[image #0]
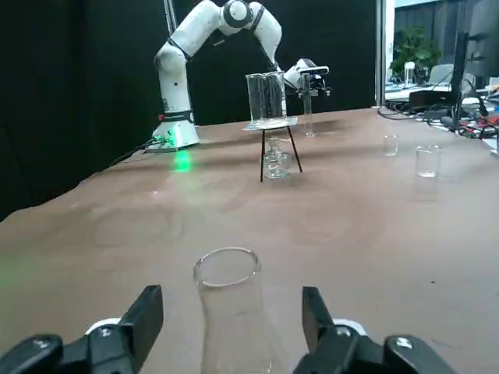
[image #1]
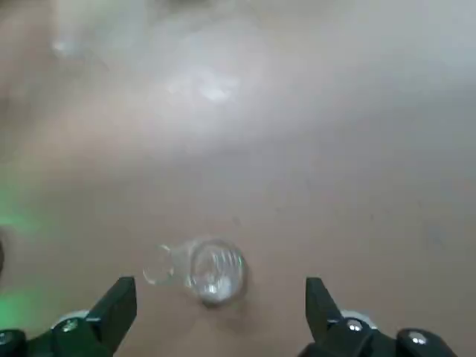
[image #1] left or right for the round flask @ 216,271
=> Left.
